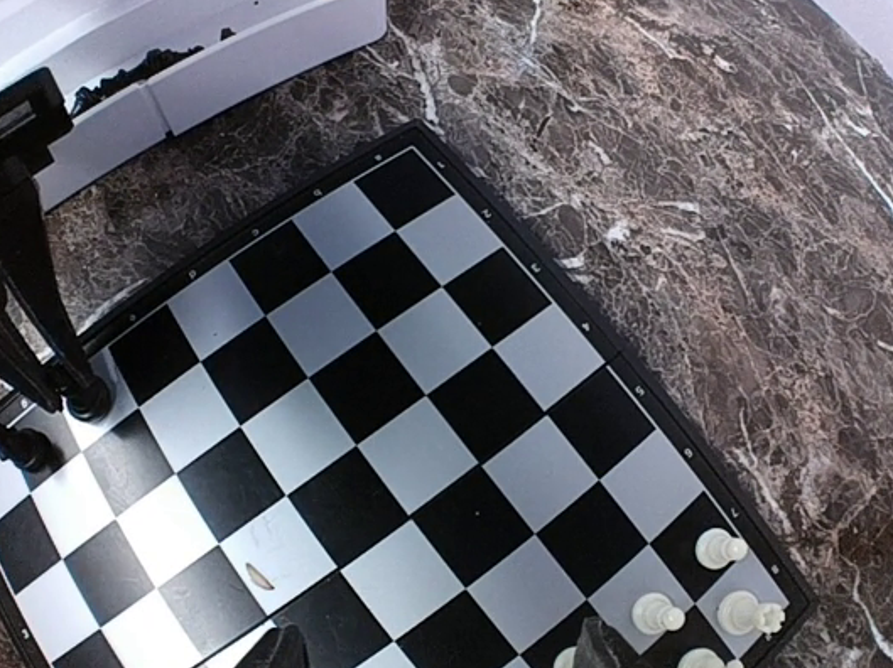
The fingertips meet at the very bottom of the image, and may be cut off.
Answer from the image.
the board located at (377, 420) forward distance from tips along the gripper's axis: 4.7 inches
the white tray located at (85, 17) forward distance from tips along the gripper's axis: 11.9 inches
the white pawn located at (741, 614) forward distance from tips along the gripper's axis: 2.5 inches
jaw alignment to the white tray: 9.5 inches left and 6.8 inches up
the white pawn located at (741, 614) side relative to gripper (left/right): right
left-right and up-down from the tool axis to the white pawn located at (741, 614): 4.5 inches right and 3.0 inches down
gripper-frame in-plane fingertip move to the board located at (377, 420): 0.9 inches left and 0.9 inches down
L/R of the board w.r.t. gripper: left
